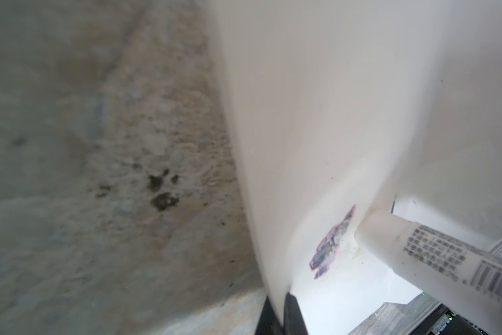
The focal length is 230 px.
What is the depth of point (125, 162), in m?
0.053
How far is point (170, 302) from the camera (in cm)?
7.7
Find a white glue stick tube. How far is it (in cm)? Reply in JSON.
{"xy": [470, 279], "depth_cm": 8.0}
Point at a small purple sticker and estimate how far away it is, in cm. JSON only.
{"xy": [325, 251], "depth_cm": 10.7}
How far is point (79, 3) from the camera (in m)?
0.039
